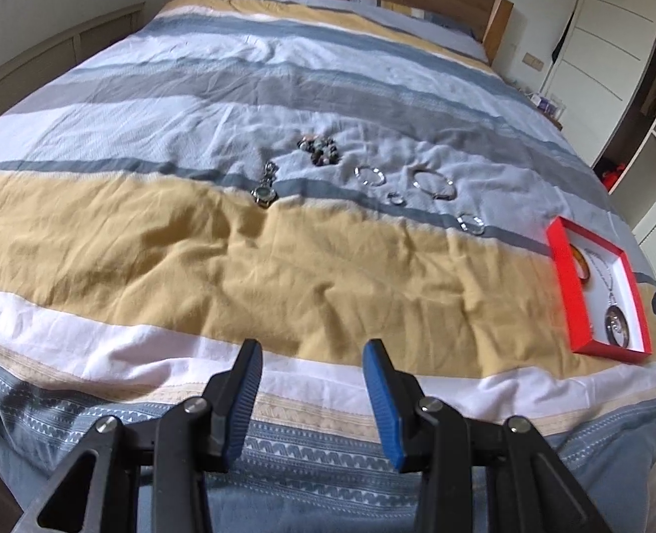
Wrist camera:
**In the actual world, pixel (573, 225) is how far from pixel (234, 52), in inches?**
32.2 inches

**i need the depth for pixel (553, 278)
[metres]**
0.335 metres

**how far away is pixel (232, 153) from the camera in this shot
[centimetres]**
33.7 centimetres

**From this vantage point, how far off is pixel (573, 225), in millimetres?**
367 millimetres

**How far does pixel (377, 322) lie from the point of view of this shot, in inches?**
9.4 inches

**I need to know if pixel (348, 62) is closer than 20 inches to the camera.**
nope

